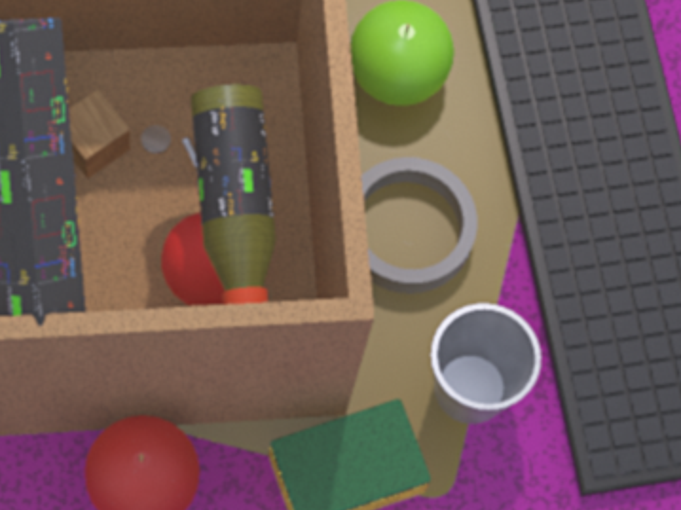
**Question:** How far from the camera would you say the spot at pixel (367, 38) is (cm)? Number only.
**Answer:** 151

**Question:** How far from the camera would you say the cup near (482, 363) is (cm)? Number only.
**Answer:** 150

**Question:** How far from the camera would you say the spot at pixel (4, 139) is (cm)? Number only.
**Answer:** 125

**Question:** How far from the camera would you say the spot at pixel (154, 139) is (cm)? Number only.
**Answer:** 154

